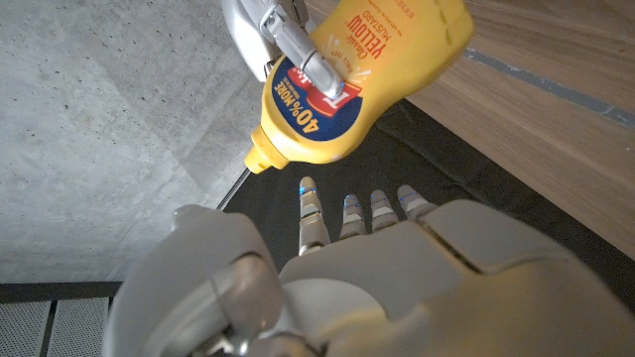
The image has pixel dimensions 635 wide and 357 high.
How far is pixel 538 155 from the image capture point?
34.0 centimetres

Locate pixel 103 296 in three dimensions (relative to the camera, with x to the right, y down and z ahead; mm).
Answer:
(-1048, 515, 1107)

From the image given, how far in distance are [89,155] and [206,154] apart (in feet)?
1.209

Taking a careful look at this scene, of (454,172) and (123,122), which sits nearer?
(454,172)

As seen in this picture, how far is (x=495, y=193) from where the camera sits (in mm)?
455

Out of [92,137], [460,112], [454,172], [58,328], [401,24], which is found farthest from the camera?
[58,328]

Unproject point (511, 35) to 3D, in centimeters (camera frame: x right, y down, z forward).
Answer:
(21.2, -14.6, 23.5)

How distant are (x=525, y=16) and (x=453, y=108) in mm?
249

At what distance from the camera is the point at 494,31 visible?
0.812 ft

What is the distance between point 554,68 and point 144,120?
39.63 inches

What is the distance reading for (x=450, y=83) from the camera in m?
0.389

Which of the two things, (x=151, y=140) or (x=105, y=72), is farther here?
(x=151, y=140)

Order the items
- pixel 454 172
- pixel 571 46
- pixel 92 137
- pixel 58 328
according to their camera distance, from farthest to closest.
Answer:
1. pixel 58 328
2. pixel 92 137
3. pixel 454 172
4. pixel 571 46

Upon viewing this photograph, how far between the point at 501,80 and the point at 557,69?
2.71 inches

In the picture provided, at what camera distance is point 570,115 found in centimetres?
24.9

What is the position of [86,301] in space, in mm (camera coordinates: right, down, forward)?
(-1071, 513, 1047)

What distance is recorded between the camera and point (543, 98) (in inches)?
10.25

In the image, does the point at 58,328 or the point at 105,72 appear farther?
the point at 58,328

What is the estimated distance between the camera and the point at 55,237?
0.877 m

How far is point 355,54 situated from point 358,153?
529mm

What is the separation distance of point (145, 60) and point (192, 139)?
0.926 ft

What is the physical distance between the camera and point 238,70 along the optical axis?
0.821m

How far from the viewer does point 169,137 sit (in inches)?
33.37
